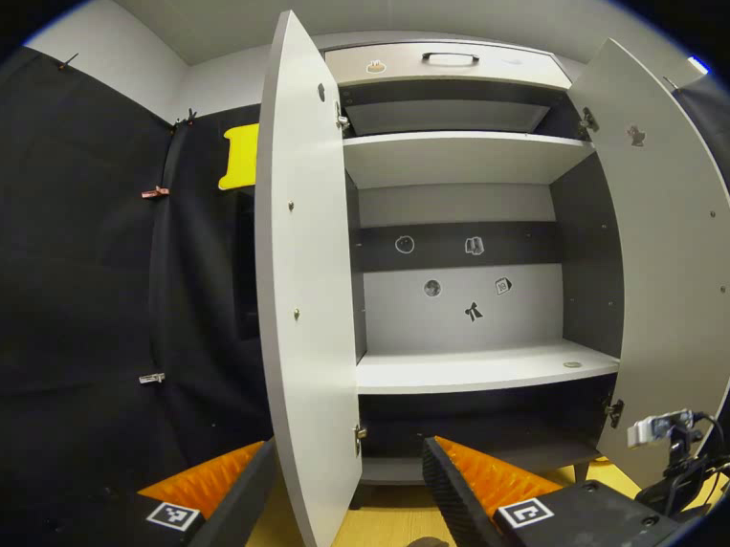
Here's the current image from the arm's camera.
Would you say point 295,125 lies more than 13 centimeters from where the camera is? Answer in JSON.
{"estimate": true}

At what distance from the camera does point 181,448 appear? Answer in cm. Answer in JSON.
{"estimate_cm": 77.5}

Say the depth of point 569,285. Answer in cm. Answer in JSON.
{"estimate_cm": 61.4}

